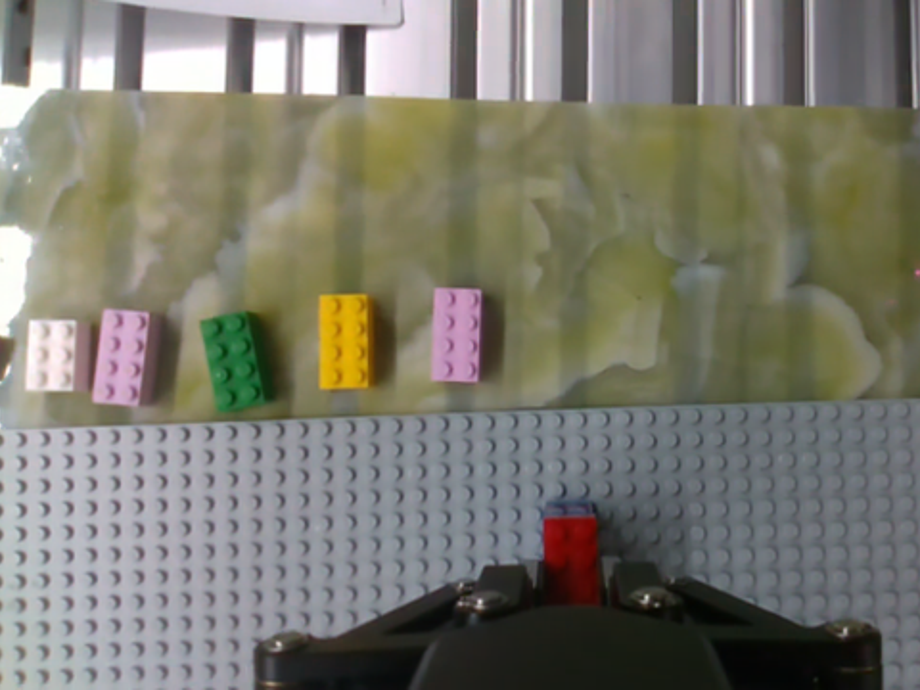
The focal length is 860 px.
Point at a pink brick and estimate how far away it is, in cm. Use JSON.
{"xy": [459, 303], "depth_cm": 29.3}
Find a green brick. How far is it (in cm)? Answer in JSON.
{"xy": [229, 332], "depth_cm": 29.0}
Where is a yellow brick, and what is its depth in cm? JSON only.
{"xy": [344, 307], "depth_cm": 29.1}
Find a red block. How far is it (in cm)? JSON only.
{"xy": [570, 533], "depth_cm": 23.4}
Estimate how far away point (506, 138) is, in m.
0.306
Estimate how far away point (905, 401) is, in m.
0.298
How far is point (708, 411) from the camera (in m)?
0.296
